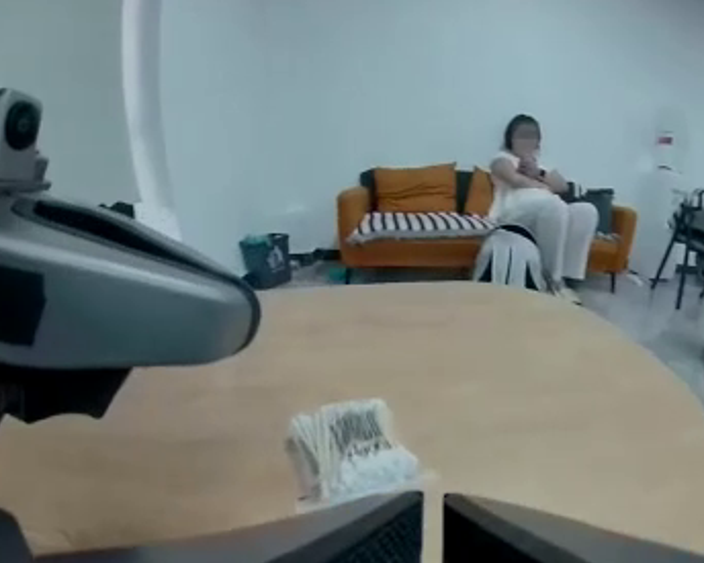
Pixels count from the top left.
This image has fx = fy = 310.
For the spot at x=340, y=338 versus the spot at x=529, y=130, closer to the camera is the spot at x=340, y=338.
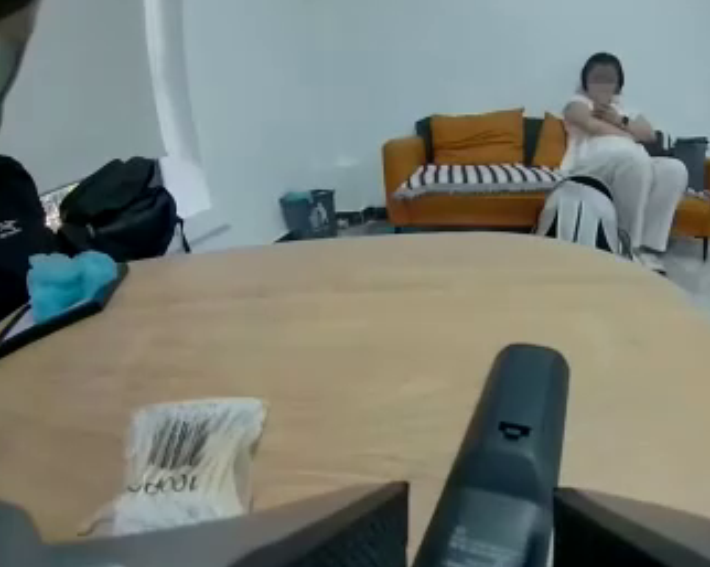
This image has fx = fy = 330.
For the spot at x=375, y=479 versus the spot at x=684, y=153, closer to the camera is the spot at x=375, y=479.
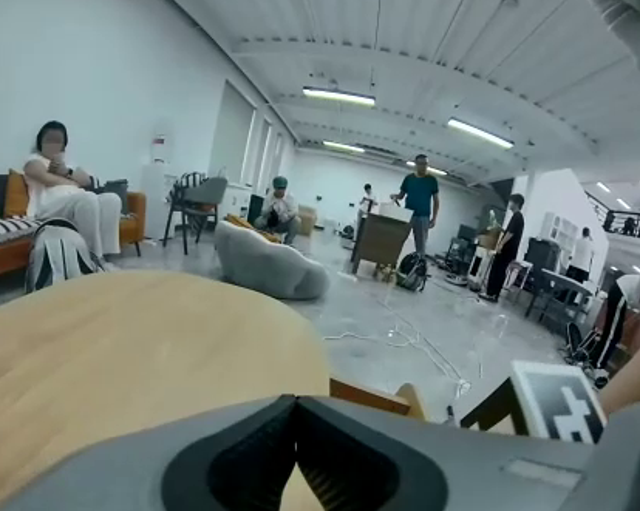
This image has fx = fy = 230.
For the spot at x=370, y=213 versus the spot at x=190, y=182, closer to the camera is the spot at x=190, y=182.
